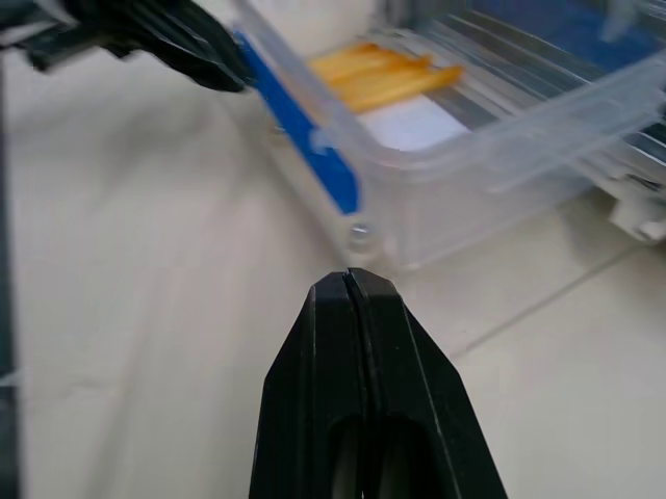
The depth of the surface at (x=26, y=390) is 7.7in.
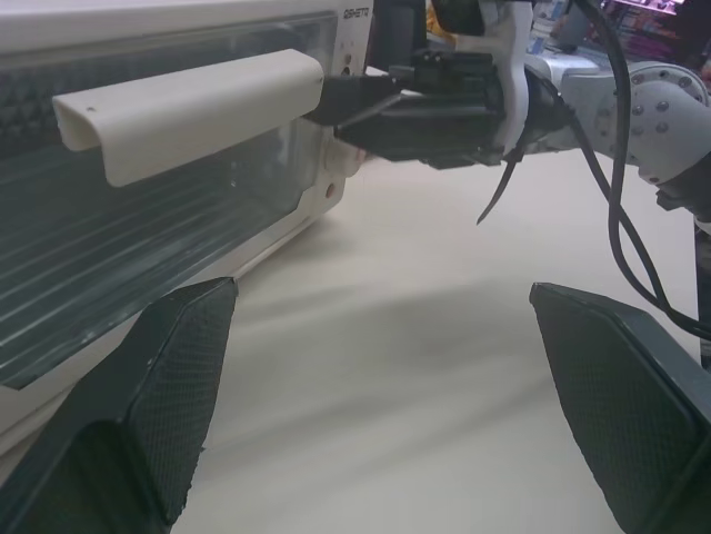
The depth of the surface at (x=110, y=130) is 5.0in.
